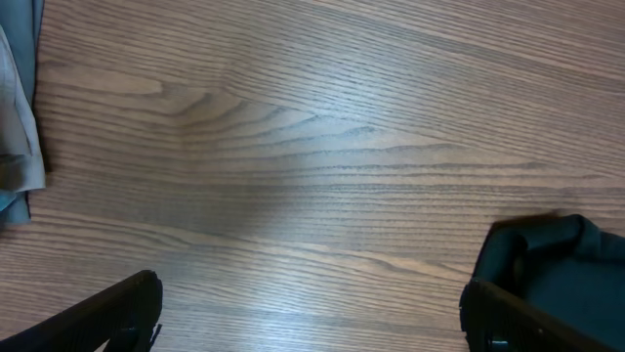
To protect a centred gripper from the fabric located at <554, 260>, on which side should a bumper pad go, right or left?
right
Would the fabric located at <554, 260> appear on the right or left if this photo were shown mirrored?
left
